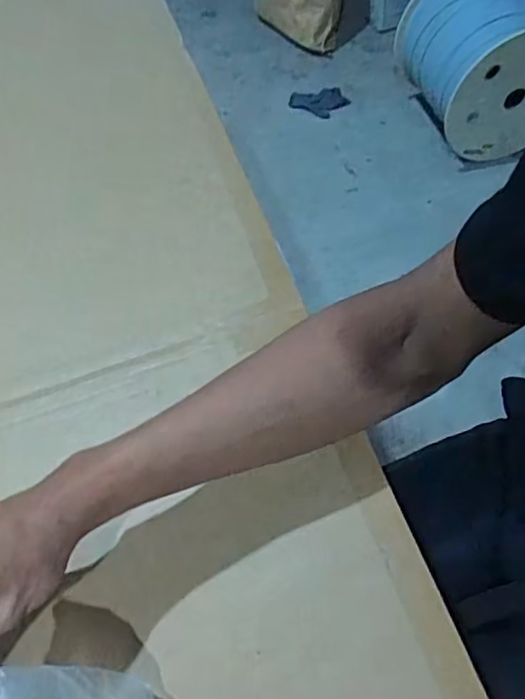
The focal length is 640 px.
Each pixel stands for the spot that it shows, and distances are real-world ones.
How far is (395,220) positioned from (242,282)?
1055mm

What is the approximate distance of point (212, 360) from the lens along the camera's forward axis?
531 millimetres

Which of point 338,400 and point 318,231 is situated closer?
point 338,400

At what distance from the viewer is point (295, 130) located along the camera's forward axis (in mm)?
1734

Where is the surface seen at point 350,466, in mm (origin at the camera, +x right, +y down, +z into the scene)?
(64, 84, 457)

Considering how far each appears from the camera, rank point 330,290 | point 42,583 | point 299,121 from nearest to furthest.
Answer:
point 42,583
point 330,290
point 299,121

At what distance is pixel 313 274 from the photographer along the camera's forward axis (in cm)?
146.6

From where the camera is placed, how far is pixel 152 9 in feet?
2.58

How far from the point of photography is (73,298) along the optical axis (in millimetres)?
578

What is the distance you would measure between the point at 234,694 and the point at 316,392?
0.19 meters

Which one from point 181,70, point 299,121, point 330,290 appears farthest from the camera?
point 299,121

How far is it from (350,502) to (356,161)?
1.34 m

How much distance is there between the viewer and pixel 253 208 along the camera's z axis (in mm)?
610

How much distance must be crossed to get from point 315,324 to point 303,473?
4.51 inches

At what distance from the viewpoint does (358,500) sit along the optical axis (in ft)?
1.47

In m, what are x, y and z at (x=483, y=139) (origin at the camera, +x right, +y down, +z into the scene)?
(0.545, -0.517, 1.561)

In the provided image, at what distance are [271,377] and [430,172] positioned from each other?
1347 mm

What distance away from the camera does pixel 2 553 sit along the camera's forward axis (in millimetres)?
351

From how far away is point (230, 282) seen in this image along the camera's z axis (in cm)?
56.9

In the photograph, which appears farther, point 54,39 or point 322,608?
point 54,39

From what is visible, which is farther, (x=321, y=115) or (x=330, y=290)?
(x=321, y=115)

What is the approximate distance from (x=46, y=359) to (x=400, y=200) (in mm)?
1198

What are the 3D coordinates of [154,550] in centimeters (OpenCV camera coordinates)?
(-7.6, 14.1, 44.9)
